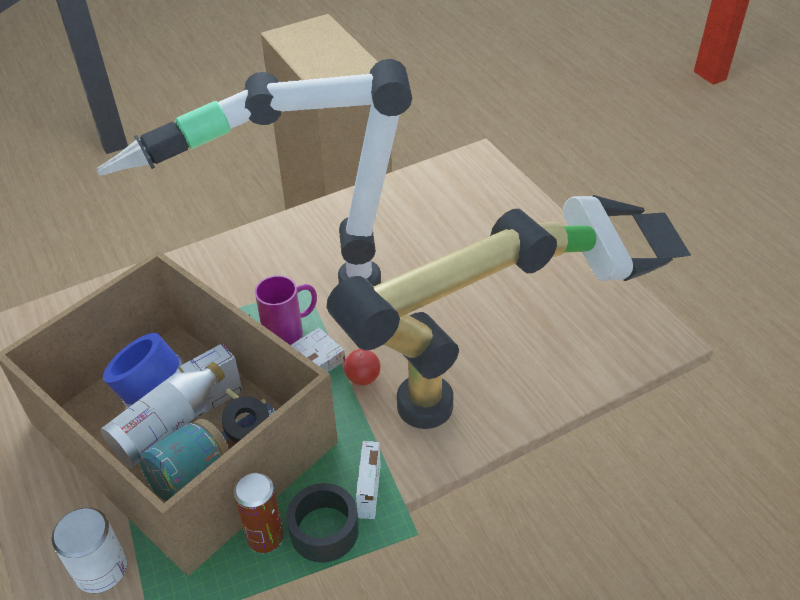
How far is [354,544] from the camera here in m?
1.267

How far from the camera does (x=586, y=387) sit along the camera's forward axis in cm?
145.9

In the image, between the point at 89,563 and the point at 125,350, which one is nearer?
the point at 89,563

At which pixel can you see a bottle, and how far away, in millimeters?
[160,413], 1228 millimeters

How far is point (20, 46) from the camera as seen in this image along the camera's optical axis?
13.388 ft

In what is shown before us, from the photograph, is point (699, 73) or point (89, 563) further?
point (699, 73)

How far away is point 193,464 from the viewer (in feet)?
3.921

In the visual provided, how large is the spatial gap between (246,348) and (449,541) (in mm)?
1125

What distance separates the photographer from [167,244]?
10.248 feet

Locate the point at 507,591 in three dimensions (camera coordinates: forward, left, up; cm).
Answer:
(221.0, -26.9, -73.0)

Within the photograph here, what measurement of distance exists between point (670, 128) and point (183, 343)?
102.99 inches

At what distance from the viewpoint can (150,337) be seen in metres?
1.343

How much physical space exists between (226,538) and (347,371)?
0.328 m

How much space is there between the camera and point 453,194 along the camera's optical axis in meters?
1.810

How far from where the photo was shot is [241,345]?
1411mm

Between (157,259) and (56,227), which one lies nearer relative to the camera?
(157,259)

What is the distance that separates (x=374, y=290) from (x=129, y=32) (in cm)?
345.6

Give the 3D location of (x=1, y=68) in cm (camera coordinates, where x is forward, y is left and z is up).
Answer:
(395.1, 178.5, 103.7)
